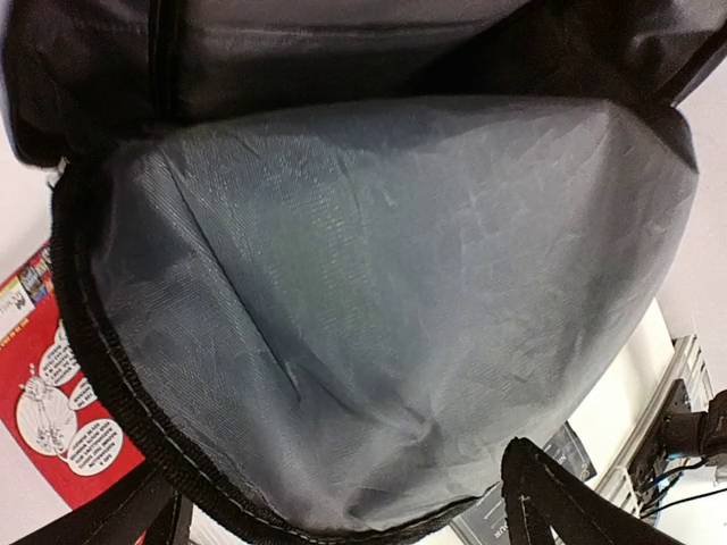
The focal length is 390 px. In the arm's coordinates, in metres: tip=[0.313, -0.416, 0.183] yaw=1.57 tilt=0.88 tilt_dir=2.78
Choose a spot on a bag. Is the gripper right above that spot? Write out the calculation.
Bag: pixel (365, 233)
Where the gripper would land: (258, 425)
Error right in the image ≈ -0.003 m
Error up in the image ≈ 0.059 m
Image right, in the arm's axes = (cos(yaw), sin(yaw)) = (cos(1.57), sin(1.57)) = (0.001, 1.000)
Image up, in the arm's axes = (-sin(yaw), cos(yaw)) = (-1.000, 0.001)
Move = error right × image right + error up × image up = -0.003 × (0.001, 1.000) + 0.059 × (-1.000, 0.001) = (-0.059, -0.003) m
New position = tip + move = (0.313, -0.416) + (-0.059, -0.003) = (0.254, -0.419) m
Length of the move = √((-0.059)² + (-0.003)²) = 0.059 m
Lined up (within 0.02 m)? 0.059 ≥ 0.02, so no
